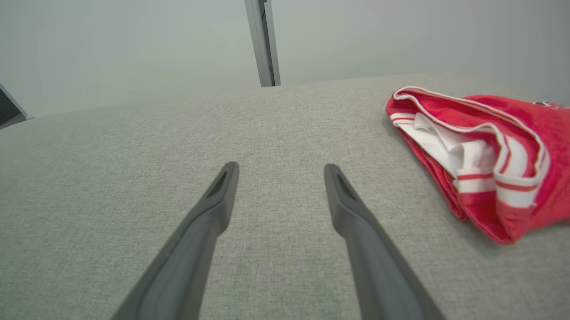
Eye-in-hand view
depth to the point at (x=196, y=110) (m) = 0.33
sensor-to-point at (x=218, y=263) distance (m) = 0.15
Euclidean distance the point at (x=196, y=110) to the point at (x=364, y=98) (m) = 0.25
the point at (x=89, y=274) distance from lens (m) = 0.15
